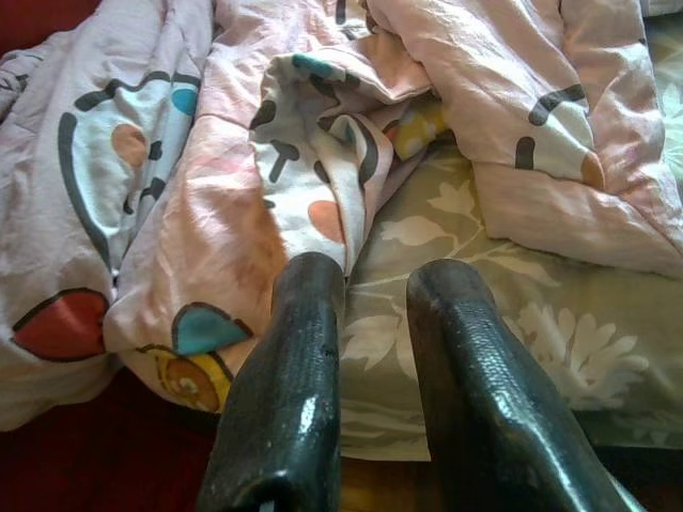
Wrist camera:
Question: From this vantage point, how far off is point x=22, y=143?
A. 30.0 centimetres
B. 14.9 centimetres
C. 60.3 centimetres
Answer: A

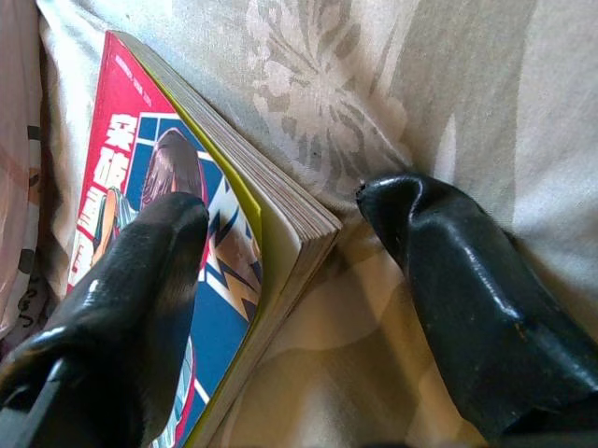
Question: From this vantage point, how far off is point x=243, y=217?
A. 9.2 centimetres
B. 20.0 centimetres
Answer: A

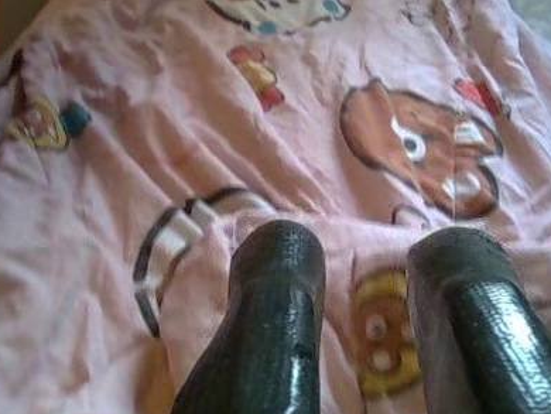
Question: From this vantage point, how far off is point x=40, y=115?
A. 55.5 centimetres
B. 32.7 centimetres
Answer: A

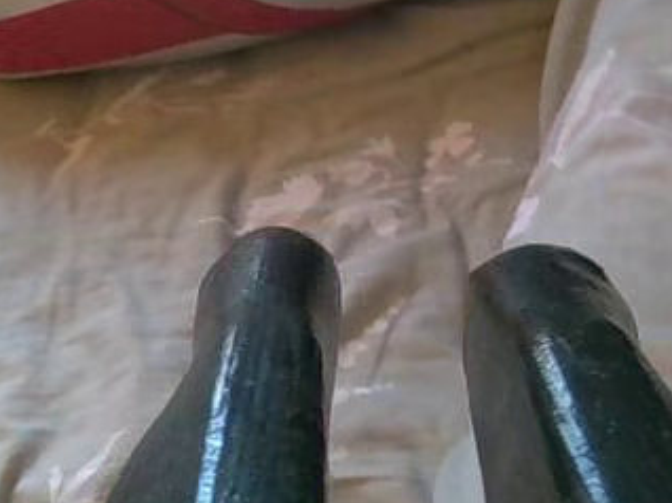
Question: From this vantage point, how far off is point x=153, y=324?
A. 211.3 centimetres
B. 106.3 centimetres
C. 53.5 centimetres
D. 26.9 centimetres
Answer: C

